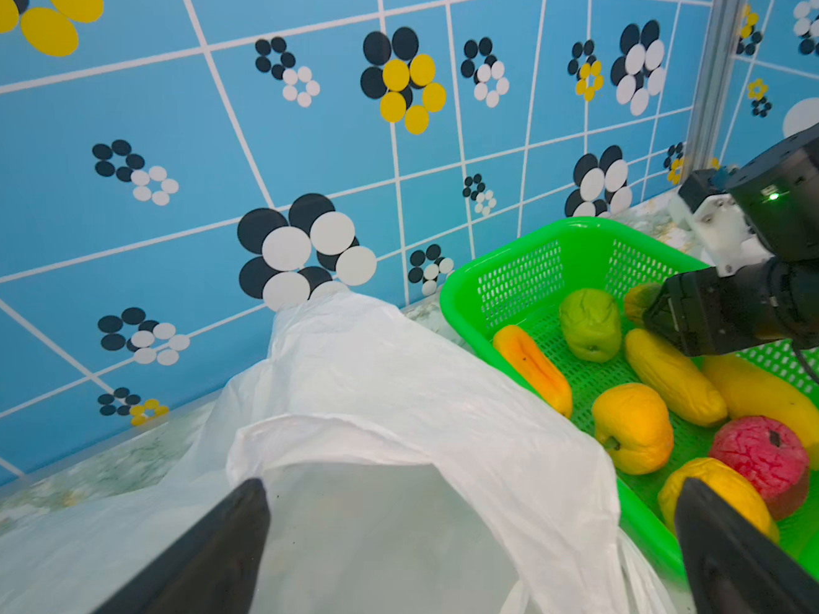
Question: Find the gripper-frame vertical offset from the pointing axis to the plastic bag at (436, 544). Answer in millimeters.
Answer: 269 millimeters down

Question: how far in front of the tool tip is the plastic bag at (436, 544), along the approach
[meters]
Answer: 0.152 meters

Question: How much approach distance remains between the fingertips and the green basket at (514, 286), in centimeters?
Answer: 39.7 centimeters

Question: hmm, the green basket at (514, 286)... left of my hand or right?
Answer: right

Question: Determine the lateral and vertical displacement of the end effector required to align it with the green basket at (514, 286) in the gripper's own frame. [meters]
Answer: 0.065 meters right; 0.175 meters down

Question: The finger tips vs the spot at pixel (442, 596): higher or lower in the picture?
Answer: higher

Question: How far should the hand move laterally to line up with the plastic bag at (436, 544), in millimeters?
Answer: 24 millimeters left

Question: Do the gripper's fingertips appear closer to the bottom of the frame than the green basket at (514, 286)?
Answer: yes

